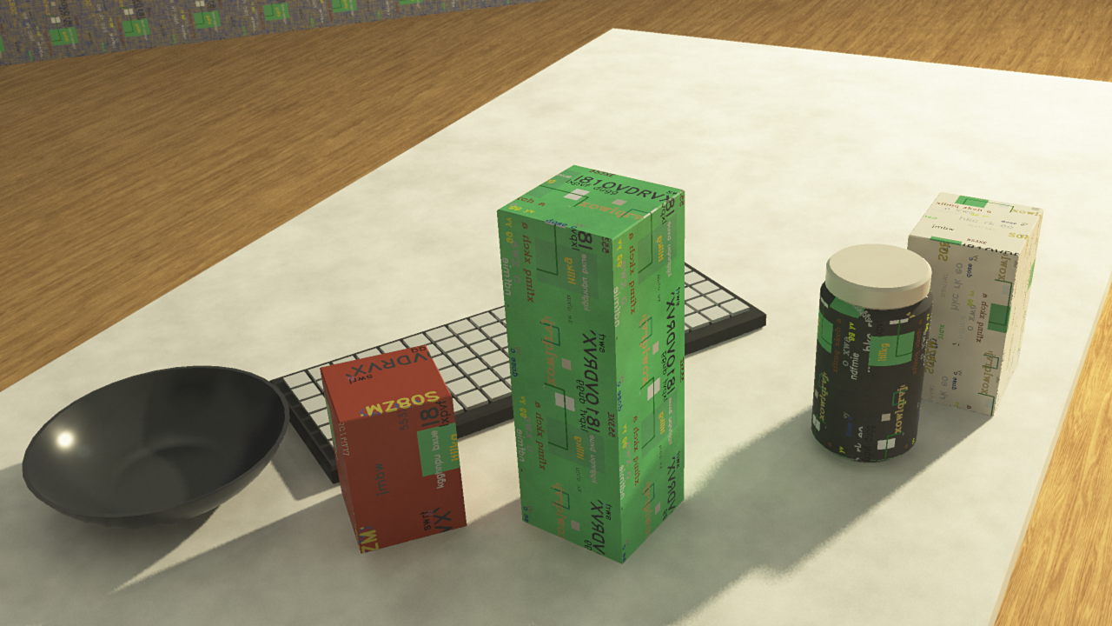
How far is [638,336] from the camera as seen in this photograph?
0.64 metres

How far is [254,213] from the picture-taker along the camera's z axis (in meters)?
2.71

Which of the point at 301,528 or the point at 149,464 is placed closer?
the point at 301,528

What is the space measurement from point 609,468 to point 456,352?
24.7 cm

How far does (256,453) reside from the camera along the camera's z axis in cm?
79.6

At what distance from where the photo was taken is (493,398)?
0.83 metres

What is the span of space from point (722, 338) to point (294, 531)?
354 mm

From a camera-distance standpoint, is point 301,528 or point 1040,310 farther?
point 1040,310

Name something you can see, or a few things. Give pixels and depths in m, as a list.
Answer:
- bowl [156, 446]: 0.823 m

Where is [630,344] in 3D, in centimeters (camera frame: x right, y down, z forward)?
(4.0, 1.7, 63.9)

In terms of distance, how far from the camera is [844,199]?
1127 millimetres

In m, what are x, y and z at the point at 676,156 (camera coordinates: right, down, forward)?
(0.125, -0.163, 1.242)

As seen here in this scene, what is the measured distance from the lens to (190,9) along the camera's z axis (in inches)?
153.44

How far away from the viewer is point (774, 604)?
26.18 inches

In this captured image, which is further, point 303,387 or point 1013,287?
point 303,387

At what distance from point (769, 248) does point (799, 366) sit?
0.640ft

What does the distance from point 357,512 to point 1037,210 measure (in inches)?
19.27

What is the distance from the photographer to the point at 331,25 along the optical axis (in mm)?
4035
